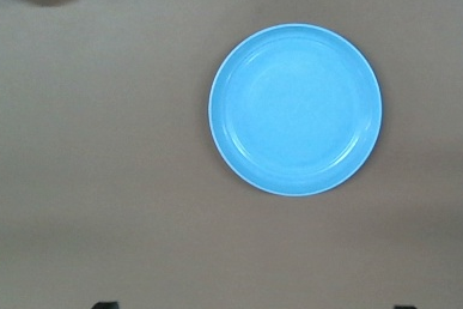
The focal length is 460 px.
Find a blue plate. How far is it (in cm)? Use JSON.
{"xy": [294, 101], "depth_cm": 54.7}
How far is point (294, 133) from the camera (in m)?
0.554
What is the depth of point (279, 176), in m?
0.558
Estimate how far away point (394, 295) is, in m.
0.597
